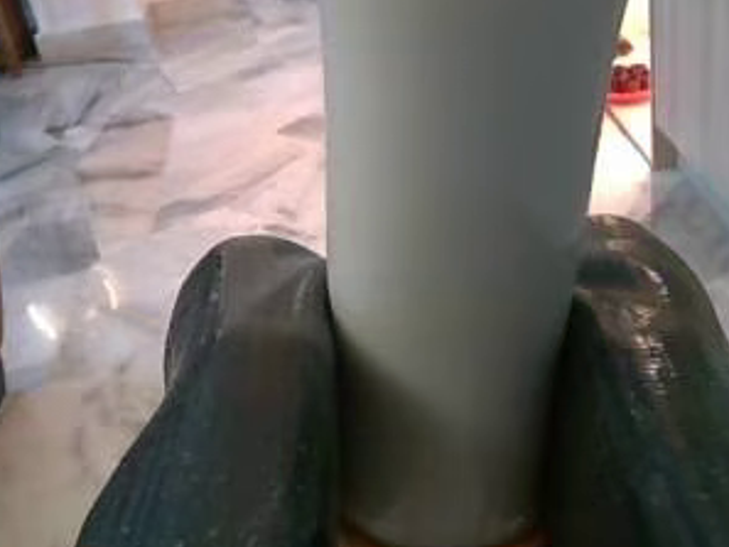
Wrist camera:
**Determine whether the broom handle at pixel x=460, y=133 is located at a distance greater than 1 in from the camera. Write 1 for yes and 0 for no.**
1

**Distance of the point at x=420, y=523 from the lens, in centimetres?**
8.8

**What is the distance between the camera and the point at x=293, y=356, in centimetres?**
7.6

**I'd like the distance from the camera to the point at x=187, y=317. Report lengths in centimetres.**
8.8

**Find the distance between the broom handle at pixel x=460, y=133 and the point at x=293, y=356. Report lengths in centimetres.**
2.2

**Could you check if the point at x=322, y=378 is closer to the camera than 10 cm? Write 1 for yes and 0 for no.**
1

